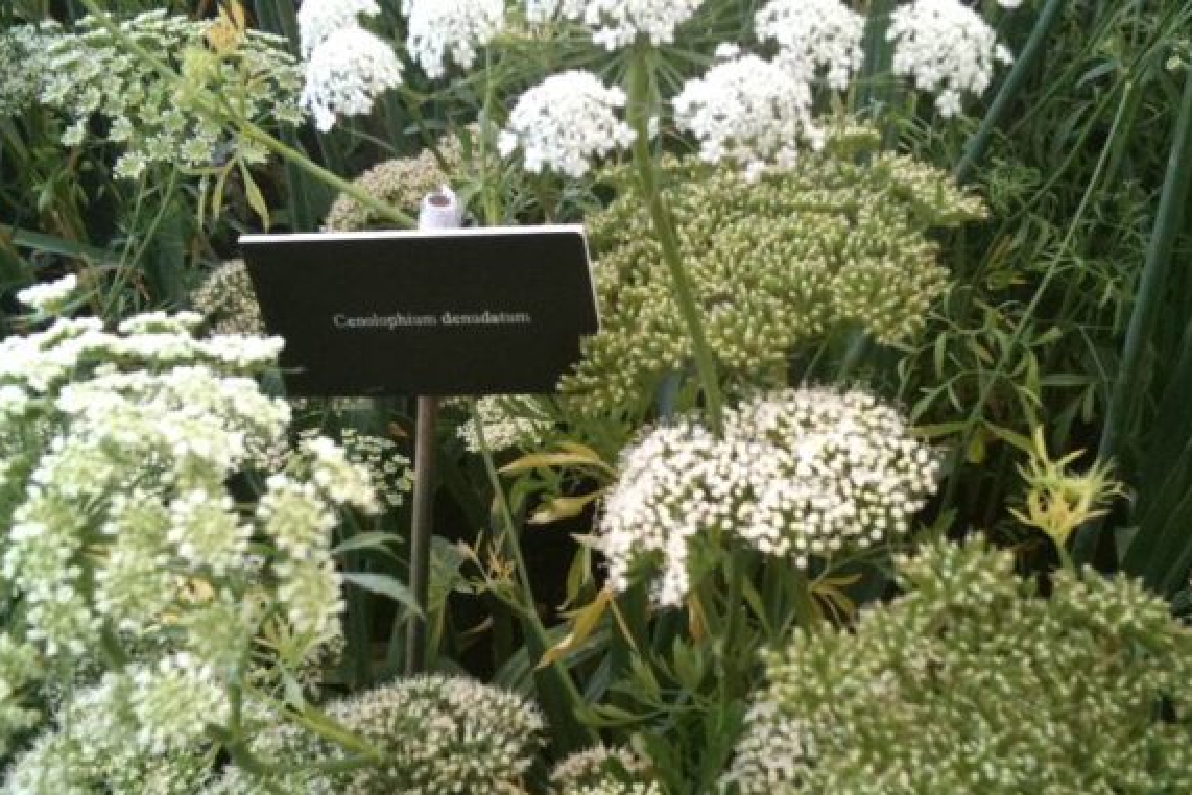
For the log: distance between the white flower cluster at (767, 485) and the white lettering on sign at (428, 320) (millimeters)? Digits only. 117
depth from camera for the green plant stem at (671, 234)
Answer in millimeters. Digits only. 573
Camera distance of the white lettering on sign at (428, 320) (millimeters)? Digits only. 636
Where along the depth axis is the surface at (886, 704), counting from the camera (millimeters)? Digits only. 548
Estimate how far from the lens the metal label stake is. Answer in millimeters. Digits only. 679
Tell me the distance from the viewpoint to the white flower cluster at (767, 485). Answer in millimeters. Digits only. 590
